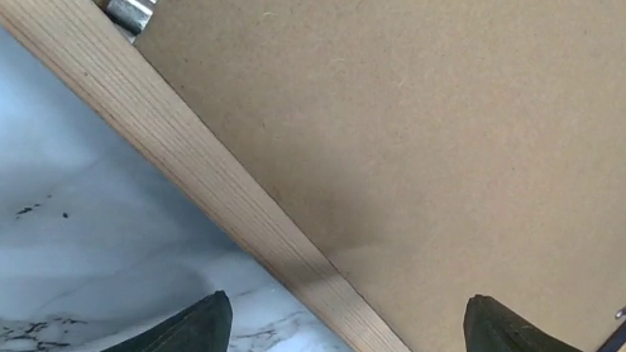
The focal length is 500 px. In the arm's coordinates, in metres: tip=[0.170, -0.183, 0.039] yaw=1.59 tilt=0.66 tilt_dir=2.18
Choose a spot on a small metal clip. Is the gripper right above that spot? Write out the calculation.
Small metal clip: at (130, 8)
Where the gripper would land: (328, 285)
Offset right in the picture ≈ -0.039 m
Offset up in the picture ≈ 0.083 m
Picture right, in the arm's axes = (cos(yaw), sin(yaw)) = (cos(1.59), sin(1.59)) = (-0.019, 1.000)
Picture up, in the arm's axes = (-sin(yaw), cos(yaw)) = (-1.000, -0.019)
Move = offset right × picture right + offset up × picture up = -0.039 × (-0.019, 1.000) + 0.083 × (-1.000, -0.019) = (-0.082, -0.041) m
Goal = tip + move = (0.170, -0.183) + (-0.082, -0.041) = (0.088, -0.224) m
Length of the move = √((-0.082)² + (-0.041)²) = 0.092 m
Lined up (within 0.02 m)? 0.092 ≥ 0.02, so no
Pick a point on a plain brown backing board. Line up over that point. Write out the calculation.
Plain brown backing board: at (517, 119)
Where the gripper would land: (328, 285)
Offset right in the picture ≈ 0.085 m
Offset up in the picture ≈ 0.039 m
Picture right, in the arm's axes = (cos(yaw), sin(yaw)) = (cos(1.59), sin(1.59)) = (-0.019, 1.000)
Picture up, in the arm's axes = (-sin(yaw), cos(yaw)) = (-1.000, -0.019)
Move = offset right × picture right + offset up × picture up = 0.085 × (-0.019, 1.000) + 0.039 × (-1.000, -0.019) = (-0.041, 0.084) m
Goal = tip + move = (0.170, -0.183) + (-0.041, 0.084) = (0.129, -0.099) m
Length of the move = √((-0.041)² + 0.084²) = 0.093 m
Lined up before moving (within 0.02 m)? 0.093 ≥ 0.02, so no
